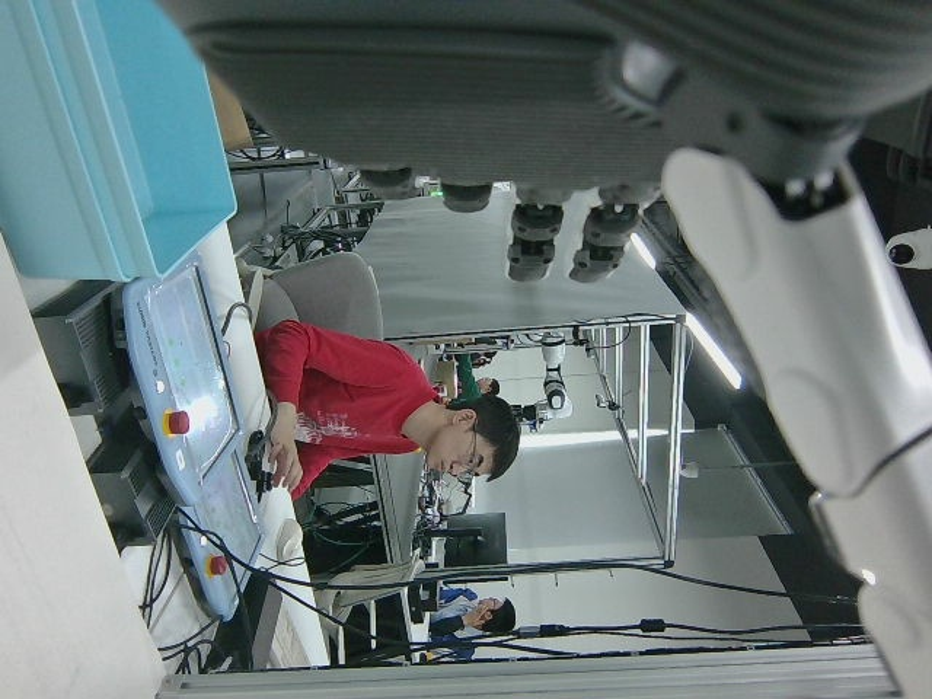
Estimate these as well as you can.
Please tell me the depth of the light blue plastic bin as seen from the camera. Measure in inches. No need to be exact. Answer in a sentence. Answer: Its depth is about 23 in.
